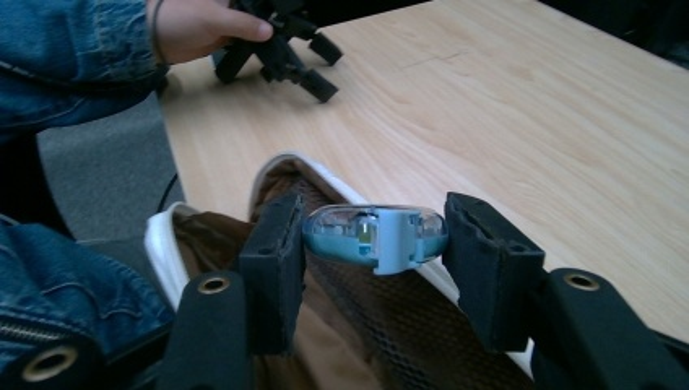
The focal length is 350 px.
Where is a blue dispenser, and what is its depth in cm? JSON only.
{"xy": [374, 236], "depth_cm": 8.1}
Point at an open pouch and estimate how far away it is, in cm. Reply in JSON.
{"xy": [202, 236], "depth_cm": 20.2}
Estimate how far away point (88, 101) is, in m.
0.349
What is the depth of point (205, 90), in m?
0.425
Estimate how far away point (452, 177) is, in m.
0.328
